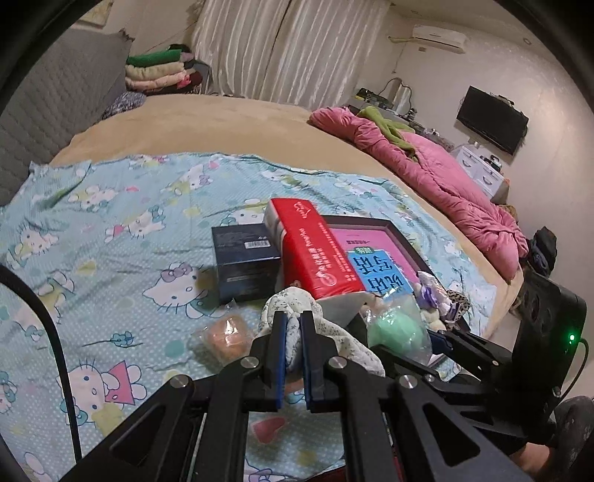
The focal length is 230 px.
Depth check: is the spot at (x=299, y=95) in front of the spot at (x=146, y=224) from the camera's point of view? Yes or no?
no
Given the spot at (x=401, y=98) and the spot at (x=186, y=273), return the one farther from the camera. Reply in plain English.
Comparing how far the spot at (x=401, y=98) and the spot at (x=186, y=273) are from the camera, the farther is the spot at (x=401, y=98).
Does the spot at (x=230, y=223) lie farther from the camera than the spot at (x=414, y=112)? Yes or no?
no
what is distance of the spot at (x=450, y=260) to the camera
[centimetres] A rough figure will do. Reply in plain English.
Along the camera's viewing axis, the spot at (x=450, y=260) is 51 centimeters out.
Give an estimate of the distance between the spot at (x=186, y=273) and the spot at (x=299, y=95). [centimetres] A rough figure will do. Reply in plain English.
The vector from the spot at (x=186, y=273) to the spot at (x=299, y=95) has a length of 303 centimeters.
